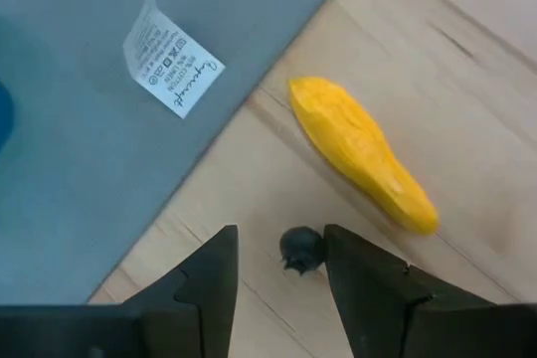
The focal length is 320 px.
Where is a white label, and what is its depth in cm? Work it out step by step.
Pixel: (171, 60)
Endpoints: (141, 84), (187, 35)
Size in the image = √((187 - 141)² + (84 - 35)²) = 67 px
Actual size ≈ 2.6 cm
Depth = focal length · actual size / size in the image = 320 · 2.6 / 67 = 12.4 cm
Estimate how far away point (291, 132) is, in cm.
11.4
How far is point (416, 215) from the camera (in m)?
0.097
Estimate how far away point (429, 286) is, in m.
0.064
